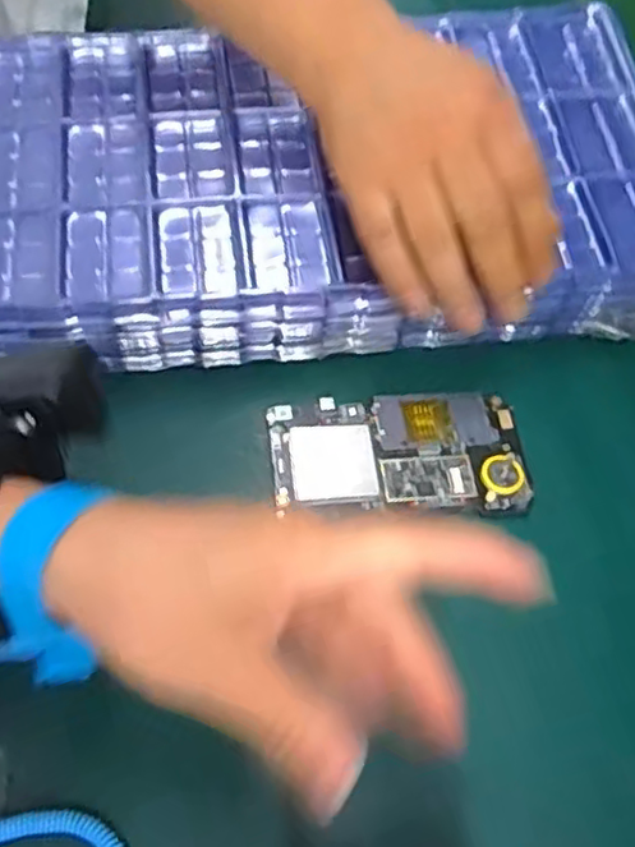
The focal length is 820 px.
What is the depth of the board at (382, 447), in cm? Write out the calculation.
Edges: (270, 454), (523, 454)
Physical size ~ 12.7 cm
Apparent size = 523 - 270 = 253 px
Depth = focal length * physical size / apparent size = 820 * 12.7 / 253 = 41.2 cm
